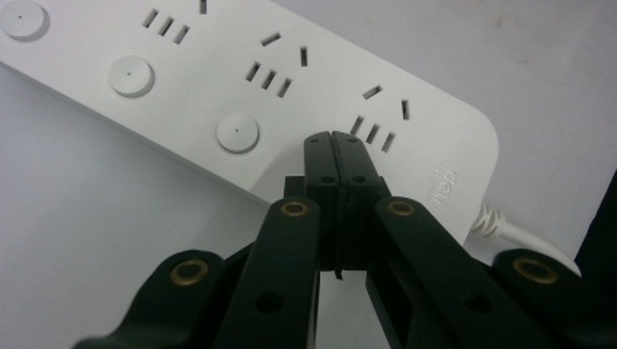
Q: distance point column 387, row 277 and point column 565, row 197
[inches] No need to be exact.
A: 5 inches
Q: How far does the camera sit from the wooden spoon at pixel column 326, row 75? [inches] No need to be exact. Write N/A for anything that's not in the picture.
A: N/A
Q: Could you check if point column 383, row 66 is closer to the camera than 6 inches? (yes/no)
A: yes
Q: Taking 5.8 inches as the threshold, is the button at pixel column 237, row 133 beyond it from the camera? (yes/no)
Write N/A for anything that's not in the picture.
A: no
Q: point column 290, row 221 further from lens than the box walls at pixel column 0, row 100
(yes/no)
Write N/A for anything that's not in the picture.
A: N/A
